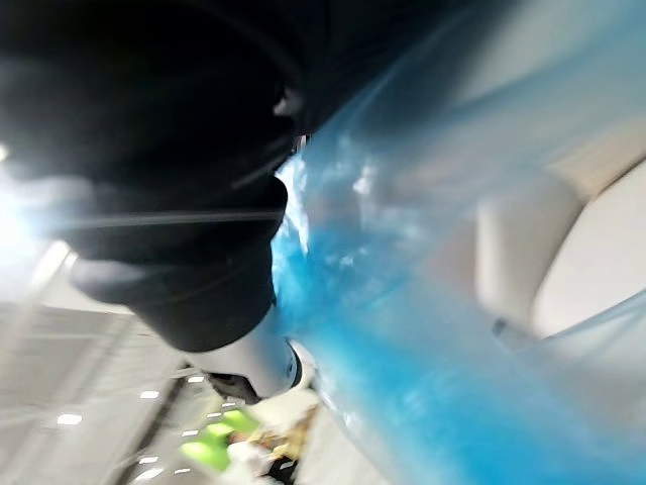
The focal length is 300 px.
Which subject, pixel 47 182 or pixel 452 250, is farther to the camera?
pixel 452 250

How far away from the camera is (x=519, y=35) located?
0.130 metres

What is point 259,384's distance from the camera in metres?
0.099

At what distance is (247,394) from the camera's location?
0.333ft

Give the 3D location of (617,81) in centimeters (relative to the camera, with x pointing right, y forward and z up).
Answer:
(7.5, 7.3, 4.3)

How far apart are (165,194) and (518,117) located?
0.092 meters

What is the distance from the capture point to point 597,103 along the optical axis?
0.077 m

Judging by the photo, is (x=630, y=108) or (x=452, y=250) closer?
(x=630, y=108)

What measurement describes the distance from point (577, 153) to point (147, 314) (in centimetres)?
12.0

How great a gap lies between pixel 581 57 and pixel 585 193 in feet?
0.134

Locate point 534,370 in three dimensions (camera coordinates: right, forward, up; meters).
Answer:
(0.073, 0.101, -0.038)

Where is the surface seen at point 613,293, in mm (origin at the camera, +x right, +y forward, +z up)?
(94, 95, -12)

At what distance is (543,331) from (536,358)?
0.40 inches

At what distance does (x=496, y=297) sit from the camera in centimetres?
10.9

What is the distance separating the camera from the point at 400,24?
5.8 cm

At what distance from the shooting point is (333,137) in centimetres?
9.0

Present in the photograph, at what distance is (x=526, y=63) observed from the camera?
74 mm

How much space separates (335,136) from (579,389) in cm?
10.6

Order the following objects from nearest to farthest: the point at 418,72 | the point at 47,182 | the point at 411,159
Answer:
the point at 47,182
the point at 418,72
the point at 411,159

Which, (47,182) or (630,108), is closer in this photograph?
(47,182)

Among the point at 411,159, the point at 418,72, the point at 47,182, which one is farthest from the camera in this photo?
the point at 411,159

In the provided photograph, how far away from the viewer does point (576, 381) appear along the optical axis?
94 mm

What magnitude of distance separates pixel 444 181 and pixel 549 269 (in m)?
0.050
